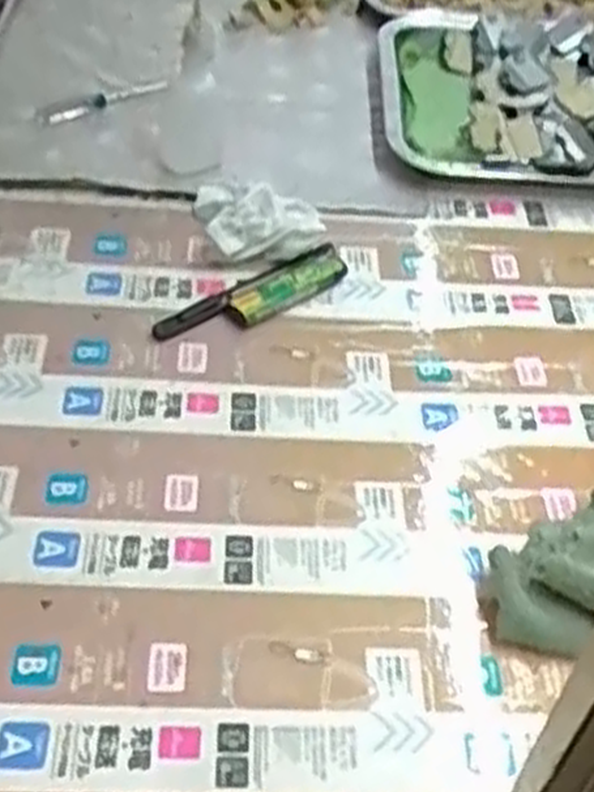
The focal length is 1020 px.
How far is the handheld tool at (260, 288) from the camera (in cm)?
59.8
